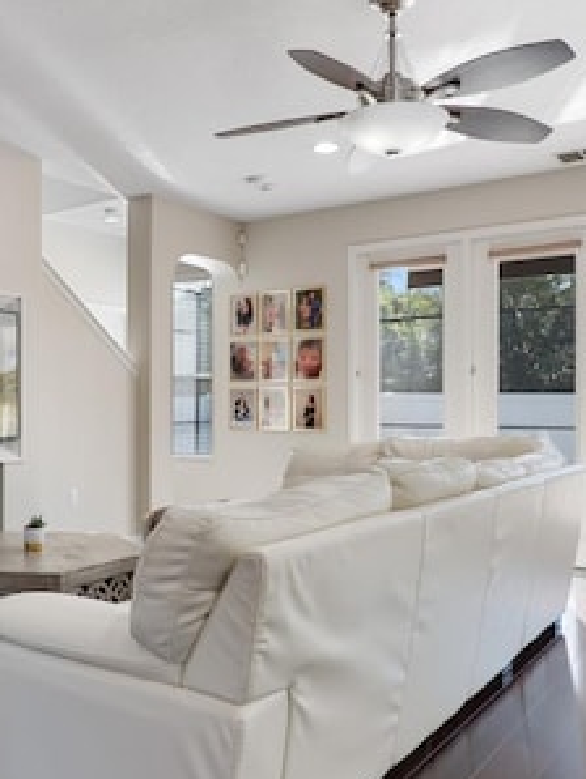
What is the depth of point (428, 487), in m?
2.59
